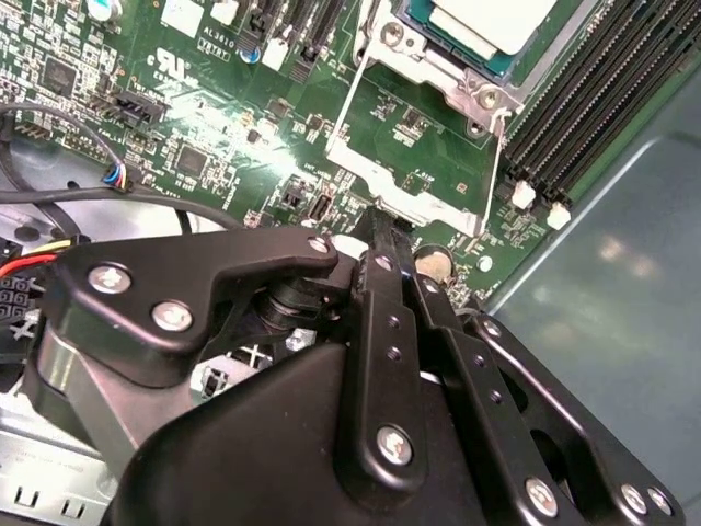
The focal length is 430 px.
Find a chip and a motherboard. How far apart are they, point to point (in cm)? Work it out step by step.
Chip: pixel (59, 76), depth: about 17.1 cm
Motherboard: pixel (468, 117), depth: about 18.2 cm
Offset in the image plane: about 16.7 cm
Depth offset = 18.2 - 17.1 = 1.1 cm
Straight-line distance = sqrt(offset in the image plane^2 + depth offset^2) = sqrt(16.7^2 + 1.1^2) = 16.7 cm
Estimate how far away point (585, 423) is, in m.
0.096
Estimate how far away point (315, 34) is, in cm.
16.3
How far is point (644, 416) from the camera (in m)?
0.136
